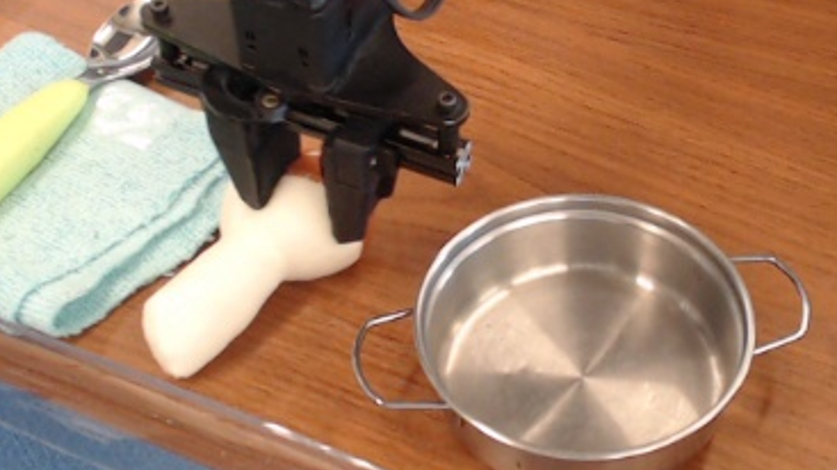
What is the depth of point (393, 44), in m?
0.40
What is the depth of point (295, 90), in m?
0.39
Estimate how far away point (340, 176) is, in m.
0.40
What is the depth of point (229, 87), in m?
0.41
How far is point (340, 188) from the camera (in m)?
0.41
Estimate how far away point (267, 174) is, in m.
0.43
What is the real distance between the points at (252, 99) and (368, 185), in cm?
4.4
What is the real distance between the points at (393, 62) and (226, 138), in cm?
5.8
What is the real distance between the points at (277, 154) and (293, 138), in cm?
1.0
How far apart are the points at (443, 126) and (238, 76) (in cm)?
6.7
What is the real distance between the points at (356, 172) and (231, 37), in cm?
5.3
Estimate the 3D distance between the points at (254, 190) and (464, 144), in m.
0.07
